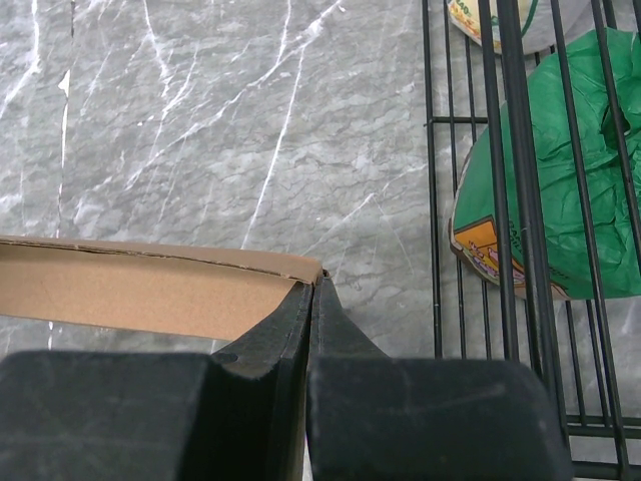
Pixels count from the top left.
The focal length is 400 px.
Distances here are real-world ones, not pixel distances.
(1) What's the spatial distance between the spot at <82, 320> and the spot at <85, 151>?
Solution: About 22.7 cm.
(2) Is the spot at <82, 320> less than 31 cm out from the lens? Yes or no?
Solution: Yes.
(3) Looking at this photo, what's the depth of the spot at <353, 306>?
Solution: About 28.2 cm from the camera.
